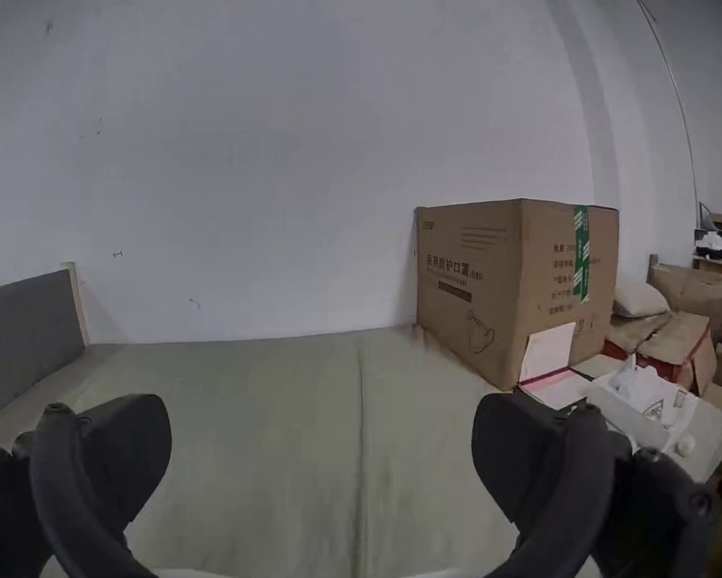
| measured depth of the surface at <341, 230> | 43.8 inches |
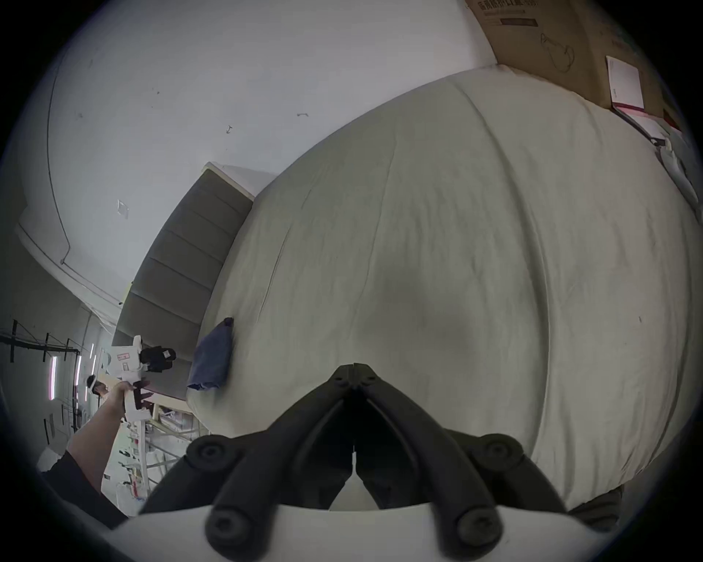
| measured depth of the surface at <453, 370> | 6.8 inches |
